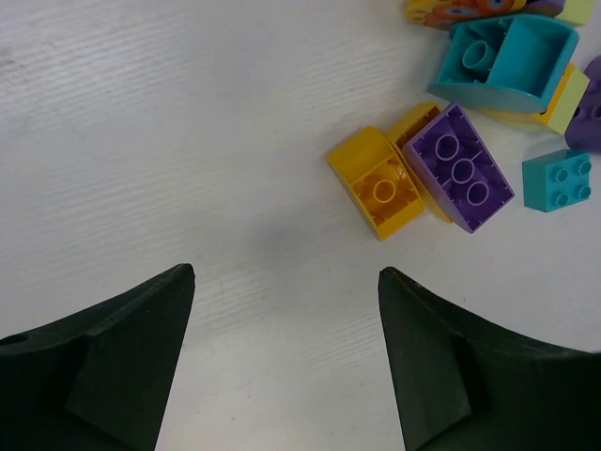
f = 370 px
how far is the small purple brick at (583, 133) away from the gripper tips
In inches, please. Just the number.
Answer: 8.4
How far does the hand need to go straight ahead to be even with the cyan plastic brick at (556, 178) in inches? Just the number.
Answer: 3.3
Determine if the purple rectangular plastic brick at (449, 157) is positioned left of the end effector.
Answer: No
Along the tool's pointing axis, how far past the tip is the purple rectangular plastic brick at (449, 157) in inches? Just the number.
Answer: 2.5
